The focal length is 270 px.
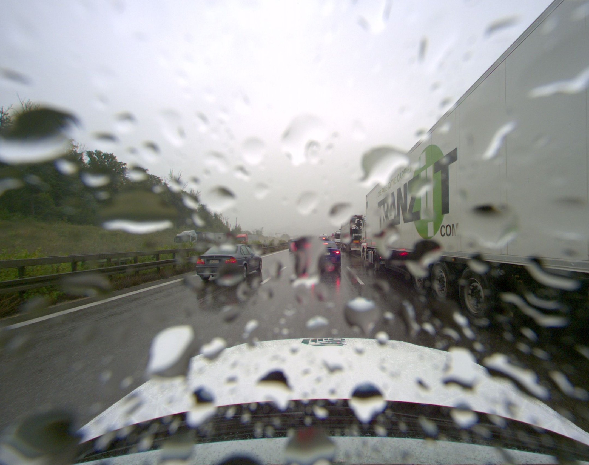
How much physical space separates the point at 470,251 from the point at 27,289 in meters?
9.82

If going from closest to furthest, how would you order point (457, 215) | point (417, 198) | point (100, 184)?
point (457, 215)
point (417, 198)
point (100, 184)

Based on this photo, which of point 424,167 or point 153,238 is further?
point 153,238

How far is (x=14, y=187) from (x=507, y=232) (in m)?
76.1

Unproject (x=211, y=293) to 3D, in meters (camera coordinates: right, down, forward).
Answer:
(-2.85, 2.13, 9.68)

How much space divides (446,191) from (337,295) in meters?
9.34

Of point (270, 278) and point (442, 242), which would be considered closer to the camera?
point (442, 242)

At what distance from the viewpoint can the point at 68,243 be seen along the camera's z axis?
38.0 metres

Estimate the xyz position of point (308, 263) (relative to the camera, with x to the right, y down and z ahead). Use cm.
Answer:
(84, 159, 1384)

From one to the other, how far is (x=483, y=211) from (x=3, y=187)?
75.2 m

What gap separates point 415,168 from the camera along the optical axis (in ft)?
22.8

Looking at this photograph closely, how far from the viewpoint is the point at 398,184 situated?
27.1ft

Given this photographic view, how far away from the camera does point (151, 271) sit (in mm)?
12939

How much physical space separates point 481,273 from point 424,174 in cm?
323

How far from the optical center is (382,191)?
10662 millimetres

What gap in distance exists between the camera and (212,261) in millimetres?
9748

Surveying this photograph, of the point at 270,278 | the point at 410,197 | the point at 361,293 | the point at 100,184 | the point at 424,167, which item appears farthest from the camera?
the point at 100,184

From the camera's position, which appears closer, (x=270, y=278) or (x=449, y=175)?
(x=449, y=175)

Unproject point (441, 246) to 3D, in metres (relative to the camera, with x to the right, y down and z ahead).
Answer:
(3.08, 0.29, 5.21)

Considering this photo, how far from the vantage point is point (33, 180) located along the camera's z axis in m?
58.8

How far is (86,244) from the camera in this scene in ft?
131

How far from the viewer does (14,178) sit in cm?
5579

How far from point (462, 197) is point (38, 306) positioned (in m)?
9.97
